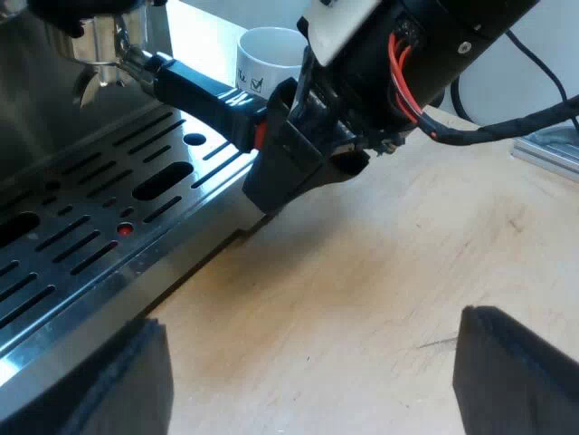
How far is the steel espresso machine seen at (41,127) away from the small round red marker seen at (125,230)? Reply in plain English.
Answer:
From the steel espresso machine seen at (41,127) to the small round red marker seen at (125,230) it is 98 millimetres.
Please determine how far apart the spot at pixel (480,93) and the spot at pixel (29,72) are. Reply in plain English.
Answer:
The Euclidean distance from the spot at pixel (480,93) to the spot at pixel (29,72) measures 1235 millimetres.
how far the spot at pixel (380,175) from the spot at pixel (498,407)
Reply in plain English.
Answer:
The Euclidean distance from the spot at pixel (380,175) to the spot at pixel (498,407) measures 461 millimetres.
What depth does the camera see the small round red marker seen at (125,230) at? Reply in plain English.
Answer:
The camera is separated from the small round red marker seen at (125,230) by 373 millimetres.
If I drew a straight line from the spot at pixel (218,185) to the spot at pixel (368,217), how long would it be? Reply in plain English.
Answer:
From the spot at pixel (218,185) to the spot at pixel (368,217) it is 152 millimetres.
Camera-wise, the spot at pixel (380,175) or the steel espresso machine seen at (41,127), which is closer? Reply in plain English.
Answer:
In this photo, of the spot at pixel (380,175) and the steel espresso machine seen at (41,127), the one closer to the camera is the steel espresso machine seen at (41,127).
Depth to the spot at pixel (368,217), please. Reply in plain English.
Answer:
The estimated depth of the spot at pixel (368,217) from the camera is 499 millimetres.
